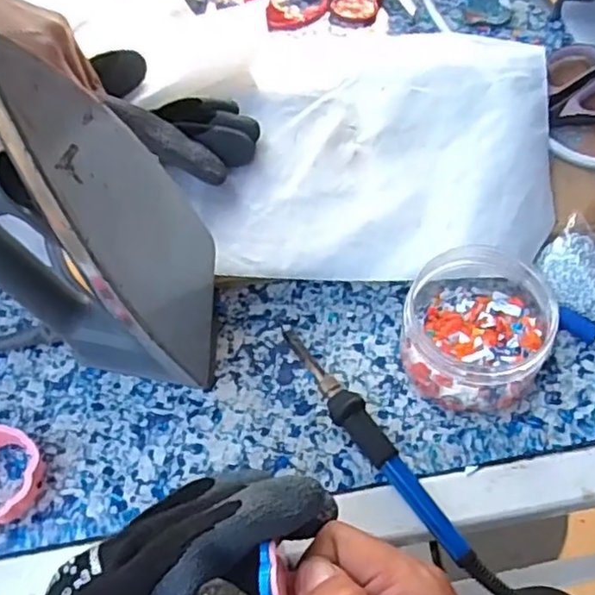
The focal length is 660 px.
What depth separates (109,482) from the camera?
39.5 centimetres

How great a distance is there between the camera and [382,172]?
1.625ft

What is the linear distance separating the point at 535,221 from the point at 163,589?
1.156 feet

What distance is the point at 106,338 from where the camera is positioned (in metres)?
0.42

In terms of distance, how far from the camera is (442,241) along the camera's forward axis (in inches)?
17.94

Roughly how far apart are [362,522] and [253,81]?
0.36 meters

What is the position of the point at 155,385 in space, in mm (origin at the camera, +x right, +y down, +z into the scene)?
(-92, 57, 432)

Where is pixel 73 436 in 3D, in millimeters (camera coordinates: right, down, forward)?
(-138, 87, 413)

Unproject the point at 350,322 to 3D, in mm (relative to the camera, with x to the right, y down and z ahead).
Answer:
(36, 17, 453)

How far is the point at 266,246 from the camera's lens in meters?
0.47

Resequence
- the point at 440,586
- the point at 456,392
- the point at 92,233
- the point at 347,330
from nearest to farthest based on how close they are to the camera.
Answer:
the point at 440,586 → the point at 92,233 → the point at 456,392 → the point at 347,330

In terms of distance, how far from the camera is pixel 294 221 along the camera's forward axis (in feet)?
1.57

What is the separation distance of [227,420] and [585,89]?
374 mm

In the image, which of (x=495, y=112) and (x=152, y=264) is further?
(x=495, y=112)

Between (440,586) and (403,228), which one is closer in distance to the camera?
(440,586)

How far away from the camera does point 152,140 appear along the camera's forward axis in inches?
18.34

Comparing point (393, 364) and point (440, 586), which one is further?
point (393, 364)

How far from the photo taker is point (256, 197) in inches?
19.37

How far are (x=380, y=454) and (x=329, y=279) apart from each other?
12.9 centimetres

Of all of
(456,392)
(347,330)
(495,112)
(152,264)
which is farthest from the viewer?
(495,112)

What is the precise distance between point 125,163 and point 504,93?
304mm

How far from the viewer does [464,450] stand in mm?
395

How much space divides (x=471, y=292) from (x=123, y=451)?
247 mm
